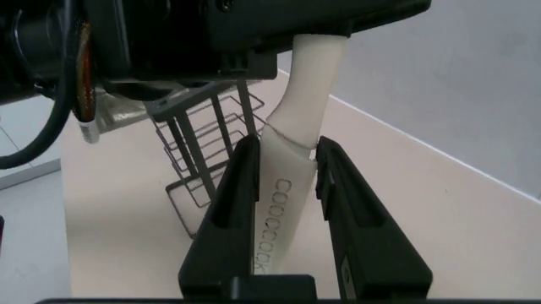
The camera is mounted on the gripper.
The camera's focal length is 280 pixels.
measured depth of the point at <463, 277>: 31.2 cm
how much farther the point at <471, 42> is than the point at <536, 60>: 5.1 cm
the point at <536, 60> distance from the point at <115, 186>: 61.4 cm
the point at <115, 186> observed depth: 45.1 cm
